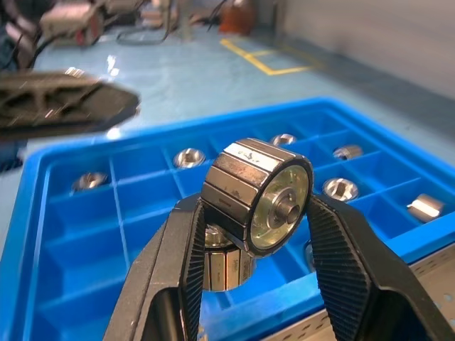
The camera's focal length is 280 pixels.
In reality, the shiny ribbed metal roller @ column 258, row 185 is 0.036m wide.
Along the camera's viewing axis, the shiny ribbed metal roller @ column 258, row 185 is 0.082m out.
